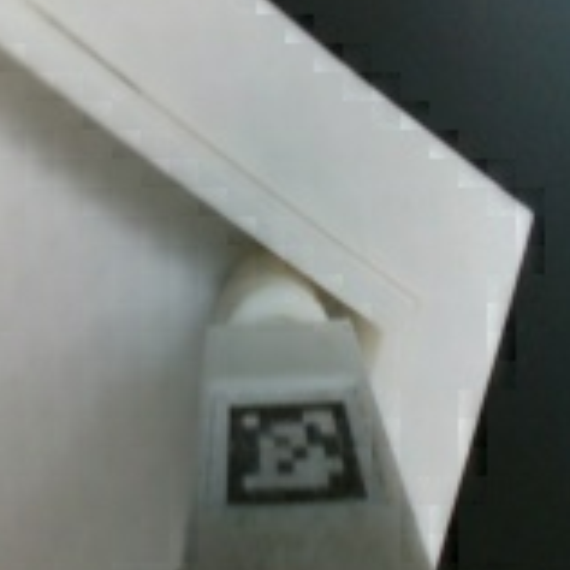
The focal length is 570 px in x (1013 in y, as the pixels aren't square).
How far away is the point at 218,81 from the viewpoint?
0.121m

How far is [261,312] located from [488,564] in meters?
0.092

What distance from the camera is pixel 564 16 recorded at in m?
0.157

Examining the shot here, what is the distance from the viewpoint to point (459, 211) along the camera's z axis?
0.427 feet

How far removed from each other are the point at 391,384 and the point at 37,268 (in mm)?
92

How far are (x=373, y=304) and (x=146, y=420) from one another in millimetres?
65

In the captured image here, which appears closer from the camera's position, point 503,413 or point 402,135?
point 402,135

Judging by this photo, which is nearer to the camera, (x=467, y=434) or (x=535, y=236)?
(x=467, y=434)

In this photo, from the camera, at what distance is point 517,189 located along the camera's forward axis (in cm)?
16.1

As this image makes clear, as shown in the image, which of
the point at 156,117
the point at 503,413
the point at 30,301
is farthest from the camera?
the point at 503,413

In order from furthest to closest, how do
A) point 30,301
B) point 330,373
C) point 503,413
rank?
1. point 503,413
2. point 30,301
3. point 330,373

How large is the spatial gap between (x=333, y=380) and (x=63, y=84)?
2.65 inches

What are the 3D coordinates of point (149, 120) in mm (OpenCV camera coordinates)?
(-29, -20, 121)

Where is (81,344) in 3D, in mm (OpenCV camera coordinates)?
(-54, 9, 150)

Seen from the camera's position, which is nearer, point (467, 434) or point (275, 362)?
point (275, 362)

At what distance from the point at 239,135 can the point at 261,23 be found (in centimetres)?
1.4

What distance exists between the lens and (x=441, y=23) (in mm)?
154

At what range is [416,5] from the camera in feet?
0.501

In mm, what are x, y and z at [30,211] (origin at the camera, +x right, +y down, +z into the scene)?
(-65, -11, 145)

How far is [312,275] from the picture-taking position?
0.128m

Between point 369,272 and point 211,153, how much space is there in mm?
38

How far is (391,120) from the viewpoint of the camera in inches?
4.96

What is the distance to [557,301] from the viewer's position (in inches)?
6.52
